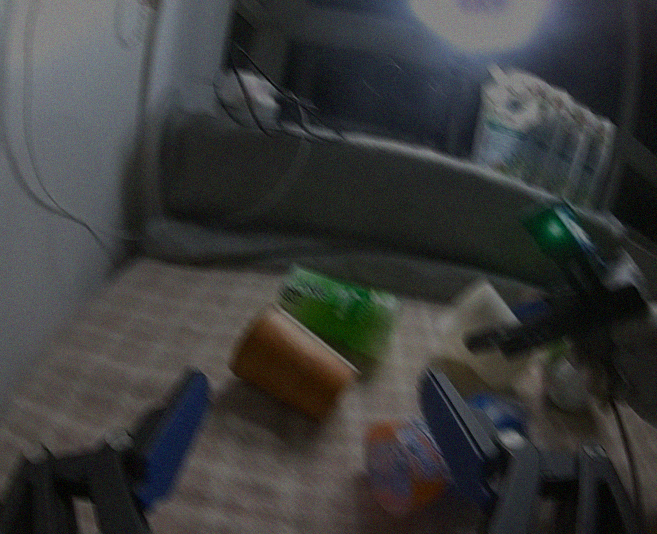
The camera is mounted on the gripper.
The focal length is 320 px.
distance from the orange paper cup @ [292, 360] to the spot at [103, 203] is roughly 0.358 m
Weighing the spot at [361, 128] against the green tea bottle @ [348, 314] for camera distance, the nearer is the green tea bottle @ [348, 314].
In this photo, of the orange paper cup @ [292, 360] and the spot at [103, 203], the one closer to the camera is the orange paper cup @ [292, 360].
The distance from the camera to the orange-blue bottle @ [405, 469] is 0.153 m.
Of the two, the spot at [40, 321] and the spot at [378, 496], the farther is the spot at [40, 321].
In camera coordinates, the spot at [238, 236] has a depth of 0.438 m.
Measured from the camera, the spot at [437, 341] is 0.366 m away.
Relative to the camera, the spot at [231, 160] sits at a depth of 0.418 m.
